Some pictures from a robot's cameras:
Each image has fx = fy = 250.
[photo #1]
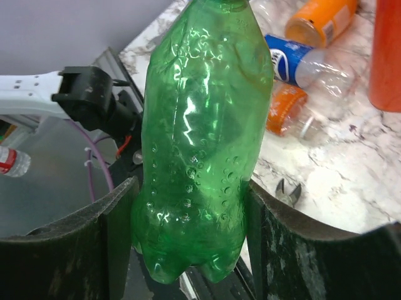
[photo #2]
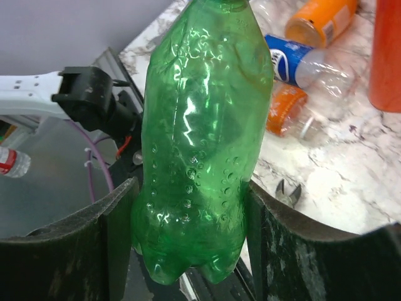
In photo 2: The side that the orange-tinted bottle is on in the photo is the right.
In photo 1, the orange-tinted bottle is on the right.
